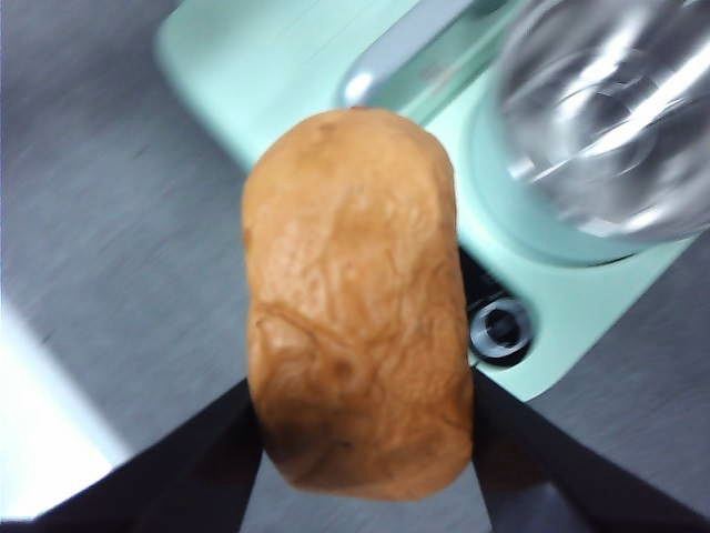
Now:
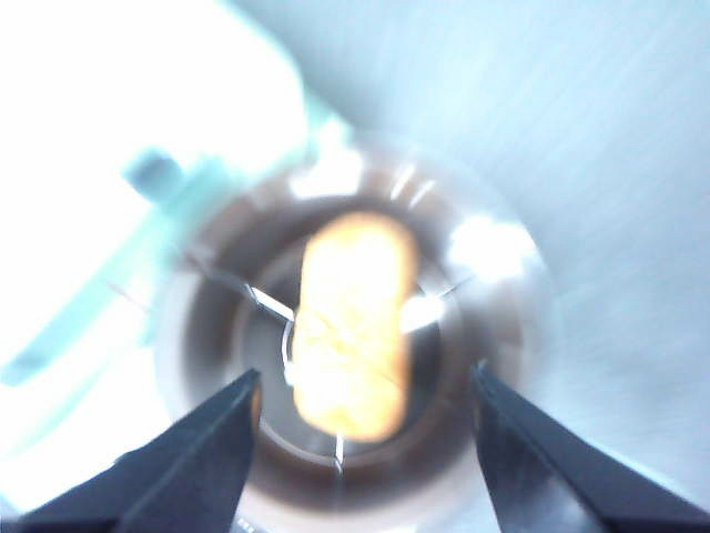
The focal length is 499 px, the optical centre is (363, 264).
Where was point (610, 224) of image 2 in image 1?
out of view
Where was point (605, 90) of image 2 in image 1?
out of view
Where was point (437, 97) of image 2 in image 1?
out of view
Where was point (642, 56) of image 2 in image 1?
out of view
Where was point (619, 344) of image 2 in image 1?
out of view
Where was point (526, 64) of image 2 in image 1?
out of view
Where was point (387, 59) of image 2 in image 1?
out of view
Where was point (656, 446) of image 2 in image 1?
out of view
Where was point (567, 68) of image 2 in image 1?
out of view
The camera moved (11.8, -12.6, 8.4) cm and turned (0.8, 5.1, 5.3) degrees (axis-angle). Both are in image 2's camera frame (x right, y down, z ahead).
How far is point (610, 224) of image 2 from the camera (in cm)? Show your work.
Match in image 1: out of view, so can't triangulate
Estimated depth ≈ 34.7 cm
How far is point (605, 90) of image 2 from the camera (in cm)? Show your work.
Match in image 1: out of view, so can't triangulate
Estimated depth ≈ 35.6 cm
